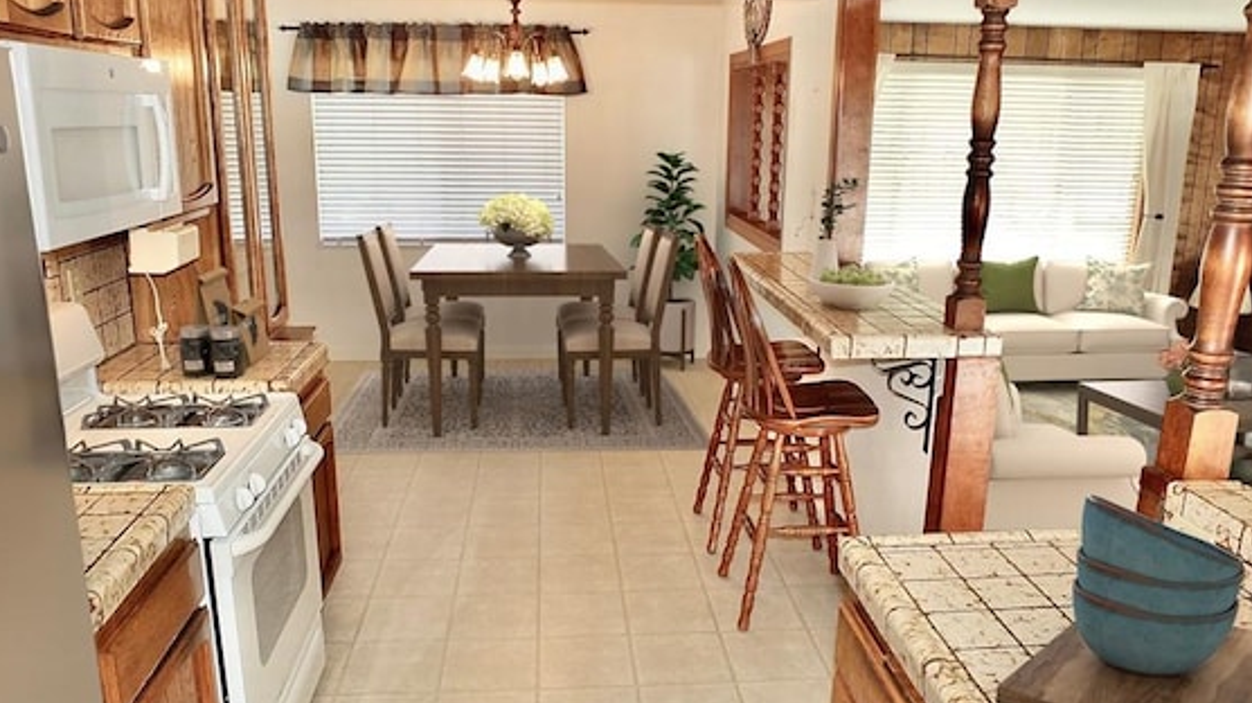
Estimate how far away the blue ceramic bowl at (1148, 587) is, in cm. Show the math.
Edges: (1074, 583), (1240, 588)
Real span ≈ 19.7 cm
Apparent span = sqrt((1240 - 1074)^2 + (588 - 583)^2) = 166 px
Focal length ≈ 990 px
Distance = focal length * real span / apparent span = 990 * 19.7 / 166 = 117.5 cm
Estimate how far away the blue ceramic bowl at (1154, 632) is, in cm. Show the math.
Edges: (1072, 609), (1232, 629)
Real span ≈ 19.5 cm
Apparent span = sqrt((1232 - 1072)^2 + (629 - 609)^2) = 161 px
Distance = focal length * real span / apparent span = 990 * 19.5 / 161 = 119.9 cm
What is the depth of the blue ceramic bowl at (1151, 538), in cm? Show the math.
Edges: (1081, 513), (1240, 578)
Real span ≈ 20.6 cm
Apparent span = sqrt((1240 - 1081)^2 + (578 - 513)^2) = 172 px
Distance = focal length * real span / apparent span = 990 * 20.6 / 172 = 118.6 cm
